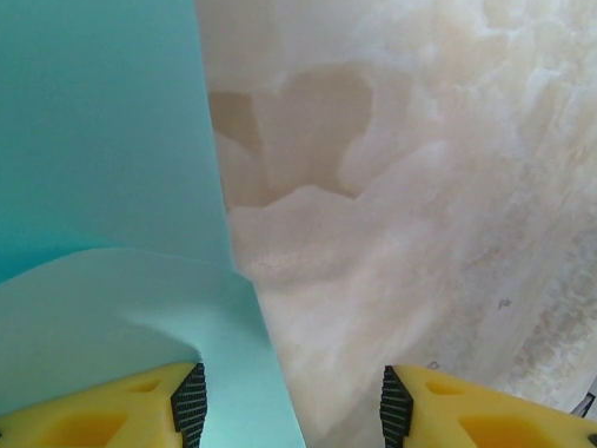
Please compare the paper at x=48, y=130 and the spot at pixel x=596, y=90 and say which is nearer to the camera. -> The paper at x=48, y=130
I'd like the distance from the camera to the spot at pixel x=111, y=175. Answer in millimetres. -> 65 mm
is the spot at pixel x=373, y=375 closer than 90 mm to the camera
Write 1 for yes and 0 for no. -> 0
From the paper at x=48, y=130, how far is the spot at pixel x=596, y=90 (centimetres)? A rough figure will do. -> 19 cm
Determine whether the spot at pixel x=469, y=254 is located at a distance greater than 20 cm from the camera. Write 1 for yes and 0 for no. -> 0
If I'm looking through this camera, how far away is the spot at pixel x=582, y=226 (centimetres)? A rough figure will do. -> 25 cm
